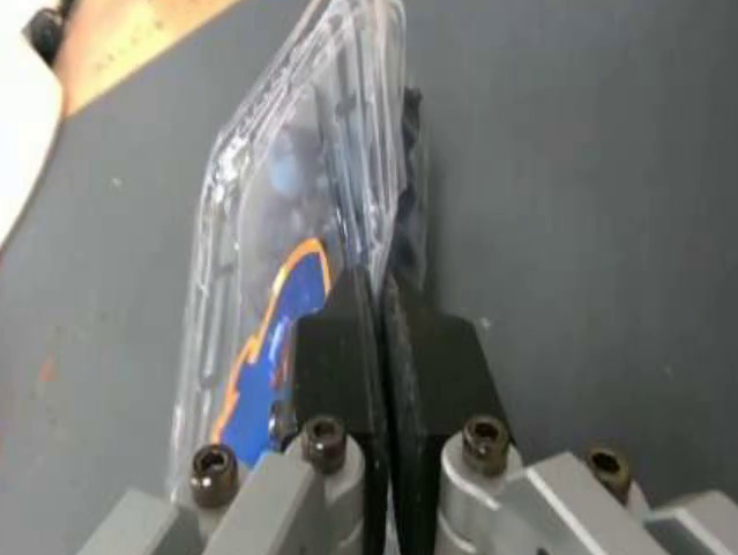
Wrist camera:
Operator: Which sits further from the lens, pixel (x=586, y=175) or pixel (x=31, y=452)?
Robot: pixel (x=31, y=452)
Operator: distance from camera to pixel (x=624, y=392)? (Unit: inches)
Robot: 5.6
Operator: how far apart pixel (x=332, y=78) and pixel (x=431, y=376)
(Unit: inches)
Robot: 3.5
Operator: Can you tell how far pixel (x=526, y=104) is from the camera? (Unit: inches)
Robot: 7.7
Operator: What is the true 3D distance from pixel (x=31, y=452) to pixel (x=526, y=104)? (Unit: inches)
Robot: 11.6
Operator: please estimate depth for pixel (x=728, y=52)
(Unit: inches)
Robot: 6.4
Operator: Along the viewing direction, how far away is pixel (x=332, y=78)? (Unit: inches)
Robot: 6.6
Operator: Find out if pixel (x=431, y=376) is farther than 3 inches from the camera
Robot: yes
